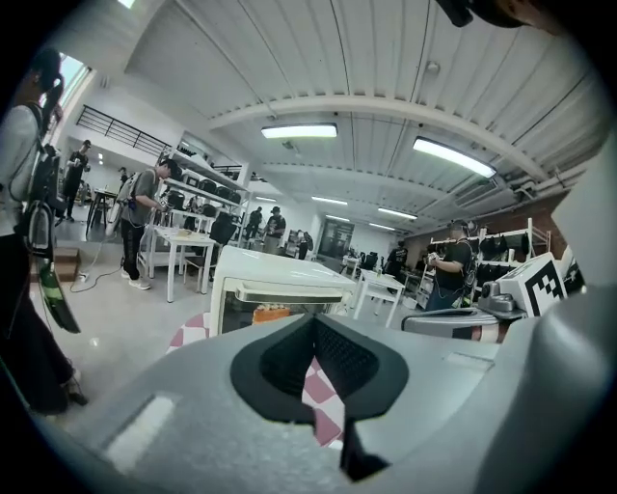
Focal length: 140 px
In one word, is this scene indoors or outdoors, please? Indoors
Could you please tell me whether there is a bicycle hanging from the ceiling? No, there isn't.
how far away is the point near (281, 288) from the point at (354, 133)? 2.58 metres.
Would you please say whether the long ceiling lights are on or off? The long ceiling lights are on.
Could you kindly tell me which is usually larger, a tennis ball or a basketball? A basketball is usually larger than a tennis ball.
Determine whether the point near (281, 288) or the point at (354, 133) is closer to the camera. The point near (281, 288).
